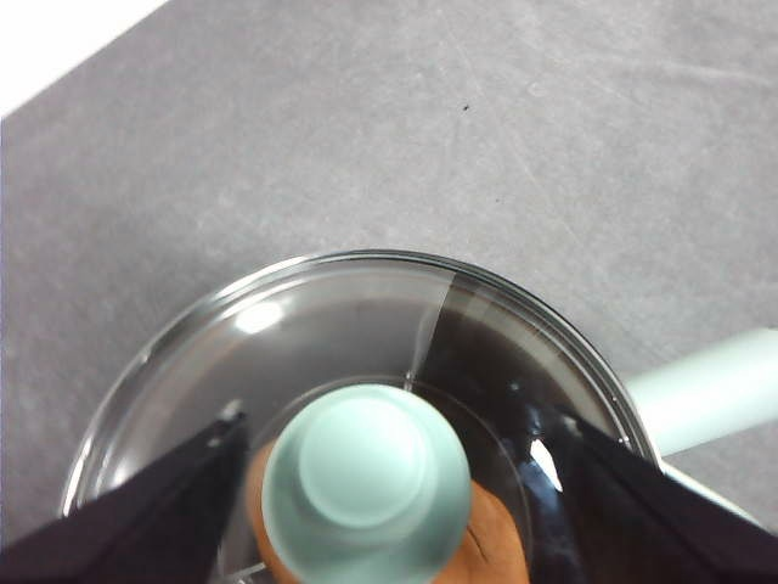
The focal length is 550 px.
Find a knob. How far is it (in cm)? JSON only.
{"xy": [364, 481], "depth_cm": 10.7}
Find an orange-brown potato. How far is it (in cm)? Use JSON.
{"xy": [490, 544], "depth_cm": 14.7}
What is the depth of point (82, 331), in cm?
32.8
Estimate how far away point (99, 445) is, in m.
0.152
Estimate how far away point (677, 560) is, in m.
0.074
